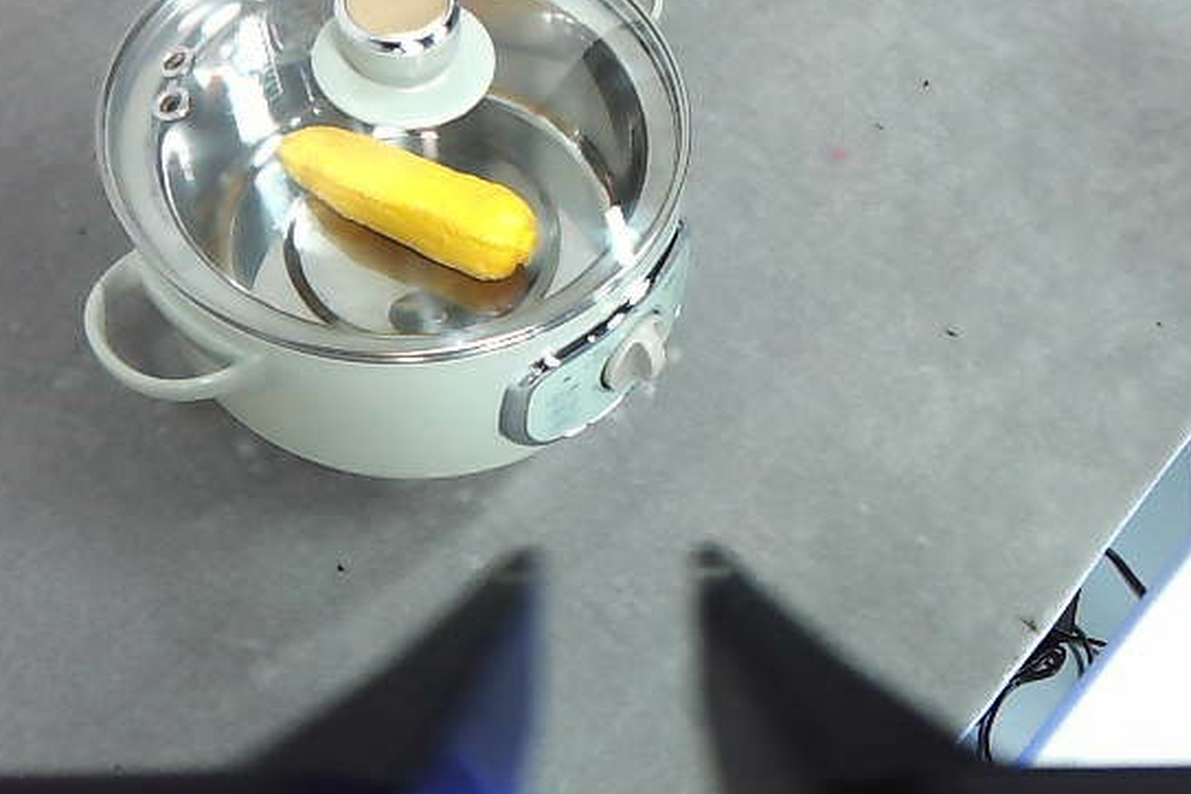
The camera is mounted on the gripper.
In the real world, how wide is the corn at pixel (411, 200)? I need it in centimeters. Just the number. 4.2
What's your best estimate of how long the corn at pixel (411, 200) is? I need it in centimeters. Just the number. 13.1
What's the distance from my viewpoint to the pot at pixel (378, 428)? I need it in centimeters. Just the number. 41.6
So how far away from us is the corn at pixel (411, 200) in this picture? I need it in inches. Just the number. 18.0
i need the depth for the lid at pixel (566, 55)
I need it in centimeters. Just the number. 48.4
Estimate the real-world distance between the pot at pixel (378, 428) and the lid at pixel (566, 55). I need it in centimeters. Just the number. 20.4
